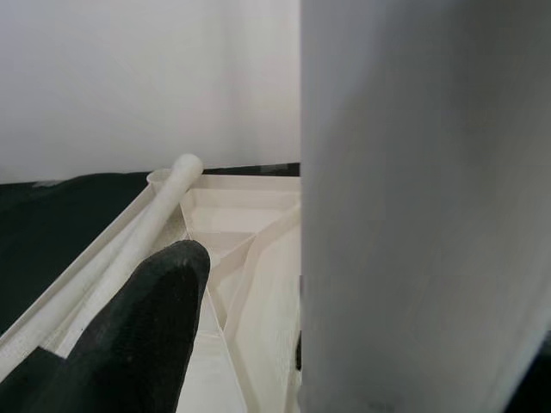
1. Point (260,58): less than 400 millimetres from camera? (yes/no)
No
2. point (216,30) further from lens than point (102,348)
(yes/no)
Yes
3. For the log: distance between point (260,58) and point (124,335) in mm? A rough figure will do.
555 millimetres
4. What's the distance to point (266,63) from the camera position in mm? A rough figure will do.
559 millimetres
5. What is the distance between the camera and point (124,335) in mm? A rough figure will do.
65 millimetres
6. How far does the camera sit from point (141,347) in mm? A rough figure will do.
67 millimetres
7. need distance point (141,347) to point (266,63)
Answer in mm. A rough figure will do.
556 millimetres
